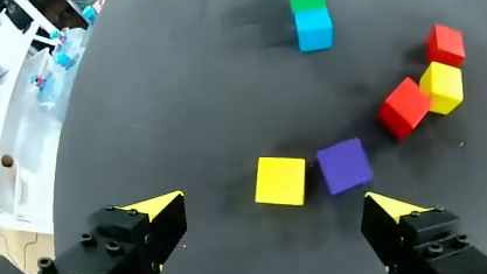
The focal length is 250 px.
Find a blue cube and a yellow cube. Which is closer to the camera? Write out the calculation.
Blue cube: pixel (314, 30), depth ~ 20.0 cm
Yellow cube: pixel (442, 78), depth ~ 16.1 cm
Comparison: 16.1 < 20.0
Closer: yellow cube
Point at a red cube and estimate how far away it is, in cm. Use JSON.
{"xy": [403, 110], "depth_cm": 15.8}
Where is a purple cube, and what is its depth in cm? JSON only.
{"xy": [343, 162], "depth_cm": 15.1}
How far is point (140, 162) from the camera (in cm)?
20.5
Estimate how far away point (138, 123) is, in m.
0.223
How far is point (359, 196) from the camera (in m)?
0.168
